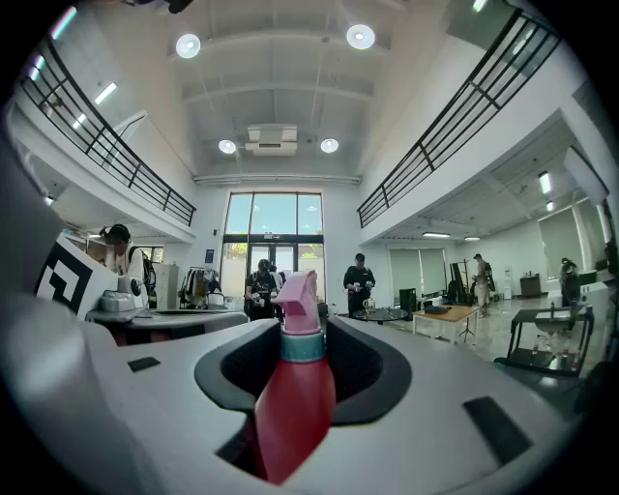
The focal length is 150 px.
**Question:** Can you measure the spot at pixel [205, 299] to the spot at pixel [378, 152]?
(1) 2.03 m
(2) 5.15 m
(3) 1.27 m
(4) 3.23 m
**Answer:** 2

**Question:** Tell me how far it is between the spot at pixel [317, 189] and the spot at pixel [309, 168].
(1) 1.16 m
(2) 0.63 m
**Answer:** 2

**Question:** How far is the spot at pixel [333, 167] to the spot at pixel [400, 126]?
(1) 1.20 m
(2) 2.13 m
**Answer:** 2

**Question:** How far does the spot at pixel [309, 168] lie from the point of view of this shot?
(1) 3.76 m
(2) 6.32 m
(3) 2.24 m
(4) 1.33 m
**Answer:** 1

**Question:** In this picture, how far from the camera is the spot at pixel [400, 126]?
(1) 3.68 m
(2) 6.92 m
(3) 1.96 m
(4) 12.98 m
**Answer:** 3

**Question:** At what distance from the camera does the spot at pixel [196, 296] appear?
(1) 8.28 m
(2) 4.80 m
(3) 2.78 m
**Answer:** 3

